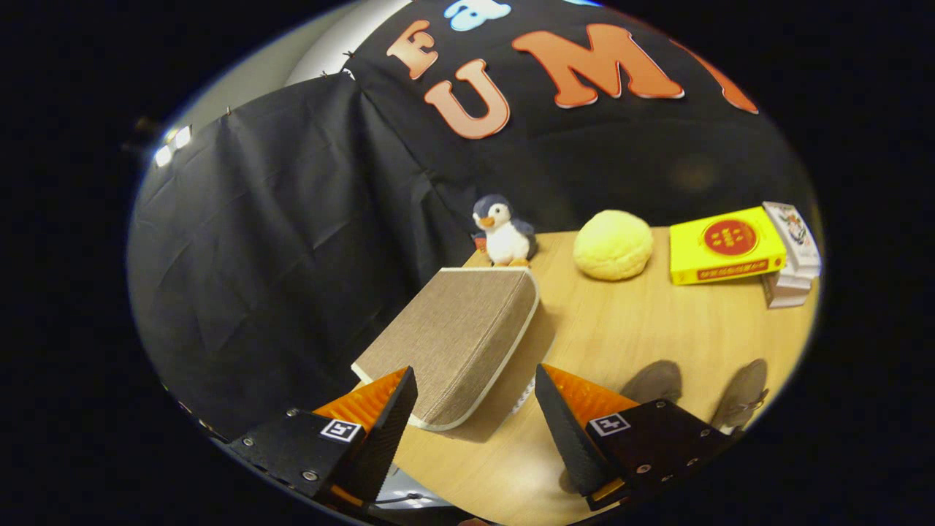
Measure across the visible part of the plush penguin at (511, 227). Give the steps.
True span ~ 11.9 cm
Edge pixels: (486, 238), (526, 222)
Span in pixels = sqrt((526 - 486)**2 + (238 - 222)**2) = 43 px
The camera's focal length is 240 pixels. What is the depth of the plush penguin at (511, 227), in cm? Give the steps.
Depth = focal length * true span / span in pixels = 240 * 11.9 / 43 = 66.4 cm
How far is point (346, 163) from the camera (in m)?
0.815
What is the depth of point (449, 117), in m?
0.699
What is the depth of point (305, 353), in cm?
76.4
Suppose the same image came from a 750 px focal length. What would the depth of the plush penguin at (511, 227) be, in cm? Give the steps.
Depth = focal length * true span / span in pixels = 750 * 11.9 / 43 = 207.6 cm
